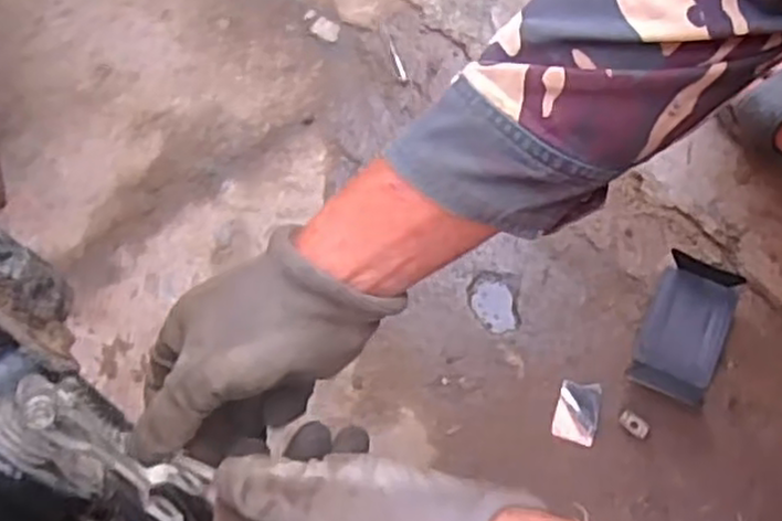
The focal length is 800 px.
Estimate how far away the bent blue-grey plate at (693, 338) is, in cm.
60.9
